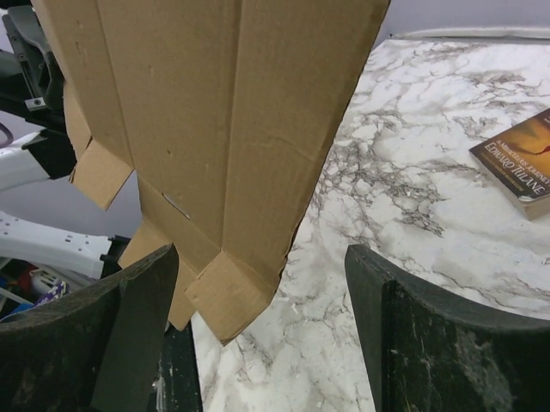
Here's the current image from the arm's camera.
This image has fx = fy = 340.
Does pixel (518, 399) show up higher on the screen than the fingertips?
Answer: No.
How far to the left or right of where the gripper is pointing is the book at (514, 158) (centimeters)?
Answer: For the book at (514, 158): 28.2 cm to the right.
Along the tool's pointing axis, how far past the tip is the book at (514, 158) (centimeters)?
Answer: 20.2 cm.
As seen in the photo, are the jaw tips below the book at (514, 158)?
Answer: Yes.
